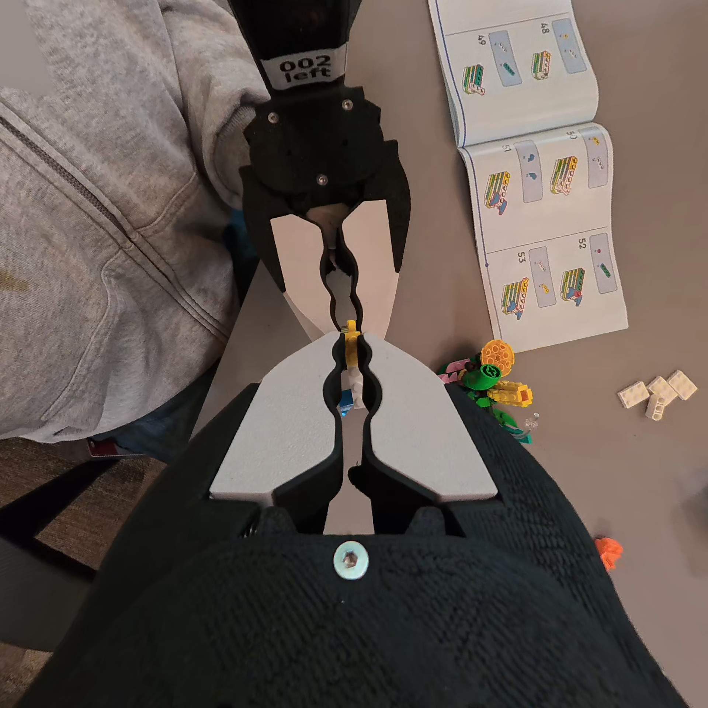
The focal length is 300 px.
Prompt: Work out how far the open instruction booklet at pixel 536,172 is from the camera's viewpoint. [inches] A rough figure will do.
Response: 10

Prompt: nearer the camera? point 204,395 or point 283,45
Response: point 283,45

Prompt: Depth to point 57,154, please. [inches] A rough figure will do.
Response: 6

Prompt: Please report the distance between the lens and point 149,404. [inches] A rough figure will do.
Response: 12

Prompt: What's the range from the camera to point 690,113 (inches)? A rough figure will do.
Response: 11

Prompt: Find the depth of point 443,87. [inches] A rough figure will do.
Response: 11

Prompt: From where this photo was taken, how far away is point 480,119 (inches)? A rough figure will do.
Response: 10

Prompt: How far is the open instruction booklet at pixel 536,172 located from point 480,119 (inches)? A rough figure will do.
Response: 3

